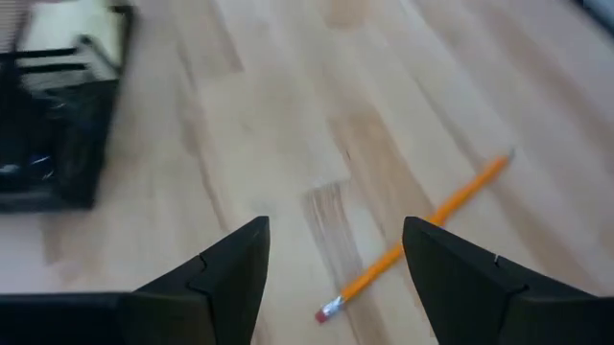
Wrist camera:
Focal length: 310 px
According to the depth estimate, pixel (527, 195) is 24.2 centimeters from the camera.
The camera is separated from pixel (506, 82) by 28.9 centimeters.
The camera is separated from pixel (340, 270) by 21.9 centimeters.
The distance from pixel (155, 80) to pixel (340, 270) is 23.9 centimeters.
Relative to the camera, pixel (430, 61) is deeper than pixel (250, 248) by 21.6 centimeters.
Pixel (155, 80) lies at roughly 29.0 centimeters from the camera.
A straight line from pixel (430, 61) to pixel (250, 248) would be 28.3 centimeters long.
